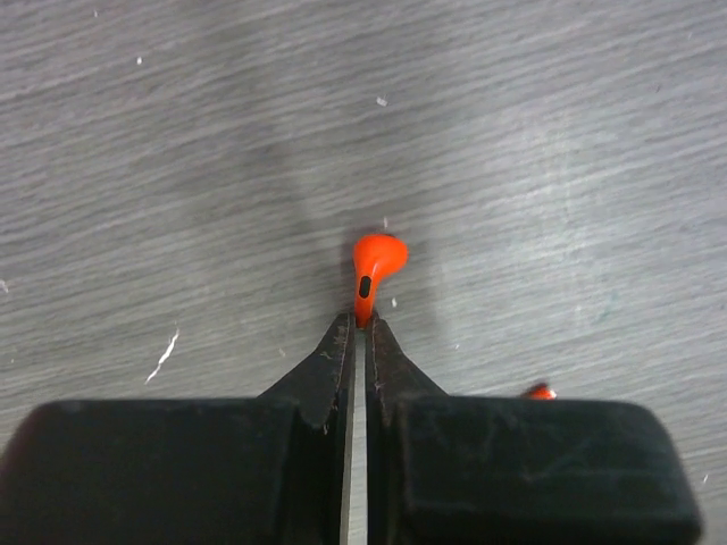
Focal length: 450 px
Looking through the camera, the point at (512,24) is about 12.1 cm away.
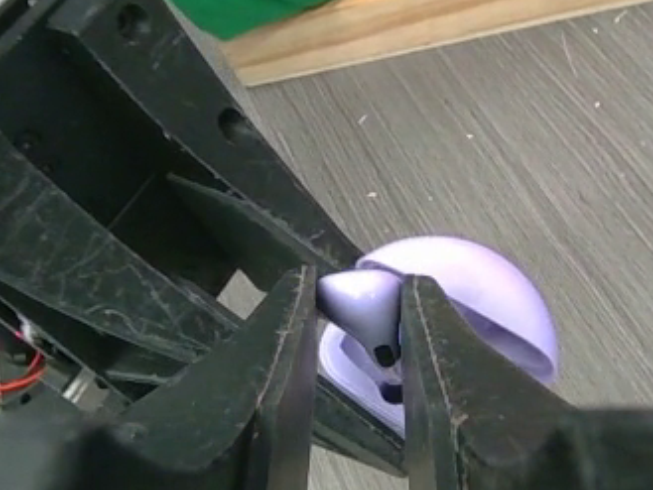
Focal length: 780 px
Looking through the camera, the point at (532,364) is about 15.8 cm away.
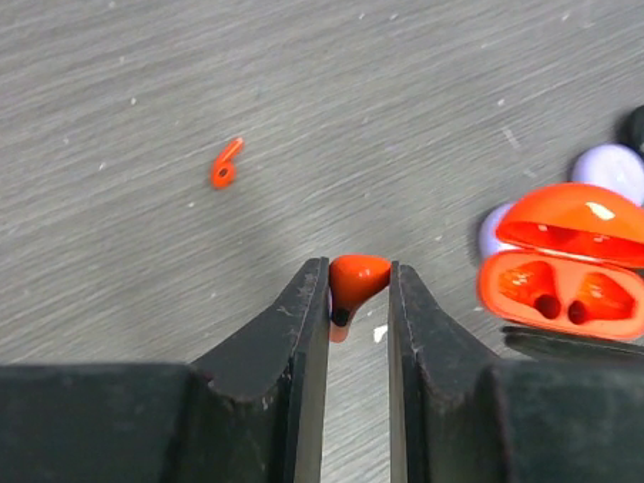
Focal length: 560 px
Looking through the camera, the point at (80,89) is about 32.7 cm away.
